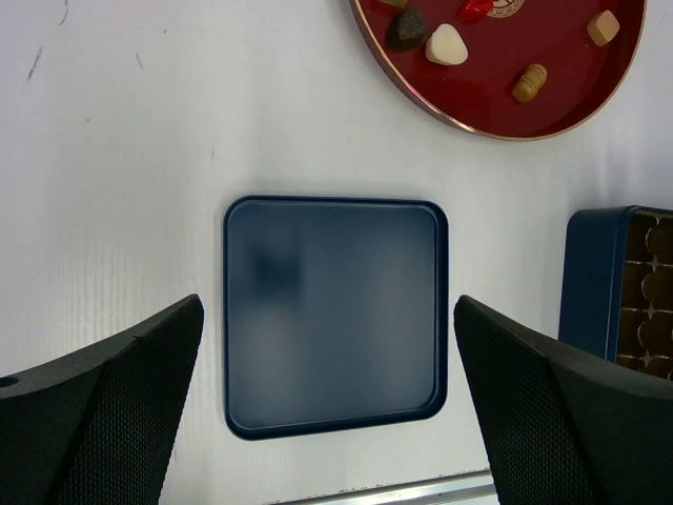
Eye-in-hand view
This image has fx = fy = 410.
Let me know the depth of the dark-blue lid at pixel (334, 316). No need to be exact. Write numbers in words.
three hundred thirty-three millimetres

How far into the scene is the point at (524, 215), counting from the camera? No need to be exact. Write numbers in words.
three hundred eighty-three millimetres

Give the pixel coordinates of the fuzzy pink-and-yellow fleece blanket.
no fuzzy pink-and-yellow fleece blanket in view

